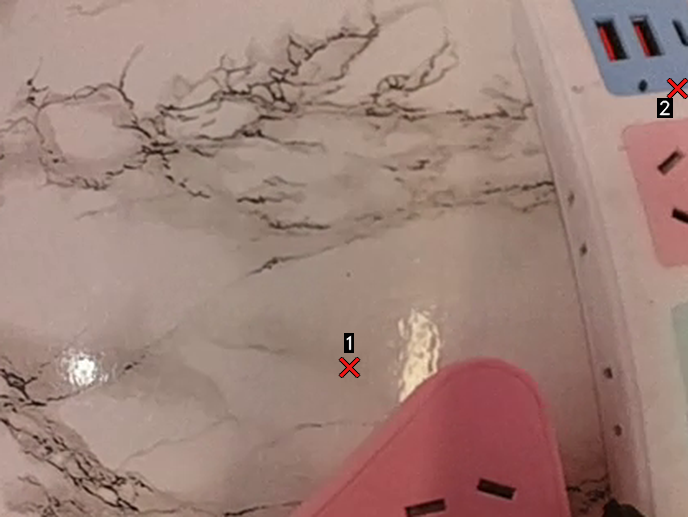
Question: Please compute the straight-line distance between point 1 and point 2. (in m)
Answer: ~0.109 metres

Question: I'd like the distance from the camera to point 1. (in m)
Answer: ~0.146 metres

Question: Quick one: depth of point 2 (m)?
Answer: ~0.117 metres

